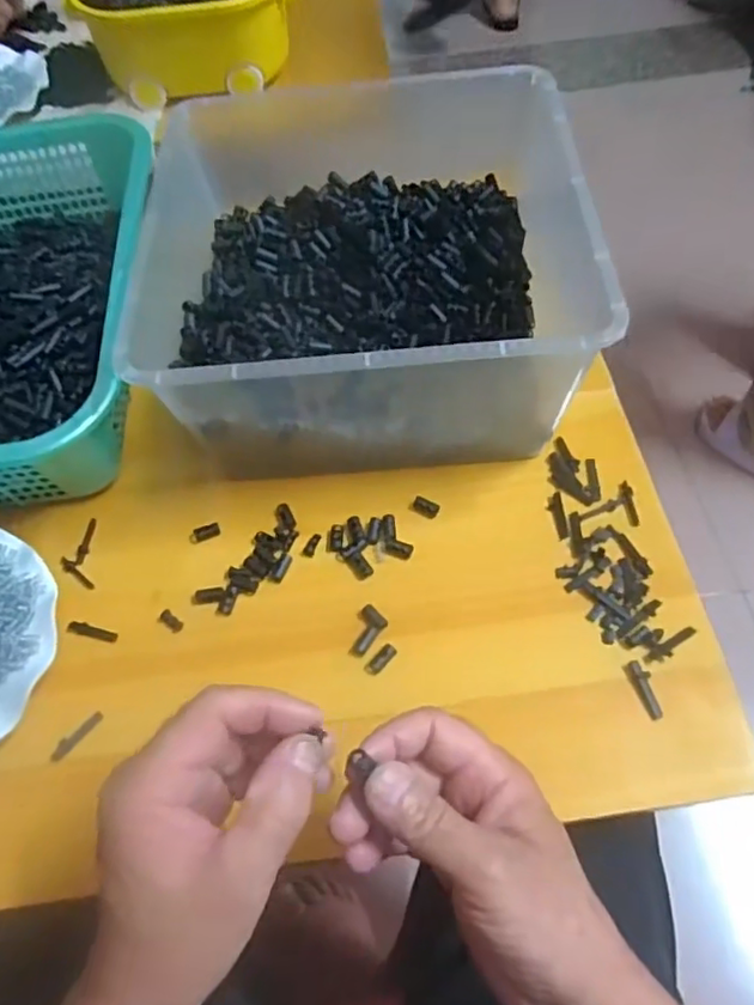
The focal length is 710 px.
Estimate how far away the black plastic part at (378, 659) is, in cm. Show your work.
Edges: (393, 646), (368, 673)
Actual span ~ 2.4 cm
Span in the image = sqrt((393 - 368)**2 + (673 - 646)**2) = 37 px
Depth = focal length * actual span / span in the image = 710 * 2.4 / 37 = 46.1 cm
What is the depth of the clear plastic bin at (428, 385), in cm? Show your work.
Edges: (120, 317), (627, 317)
Actual span ~ 38.6 cm
Span in the image = 627 - 120 = 507 px
Depth = focal length * actual span / span in the image = 710 * 38.6 / 507 = 54.1 cm
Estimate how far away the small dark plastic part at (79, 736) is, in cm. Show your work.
Edges: (99, 711), (50, 761)
Actual span ~ 4.3 cm
Span in the image = sqrt((99 - 50)**2 + (761 - 711)**2) = 70 px
Depth = focal length * actual span / span in the image = 710 * 4.3 / 70 = 43.6 cm
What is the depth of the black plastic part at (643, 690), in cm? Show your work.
Edges: (630, 661), (661, 718)
Actual span ~ 3.9 cm
Span in the image = sqrt((661 - 630)**2 + (718 - 661)**2) = 65 px
Depth = focal length * actual span / span in the image = 710 * 3.9 / 65 = 42.6 cm
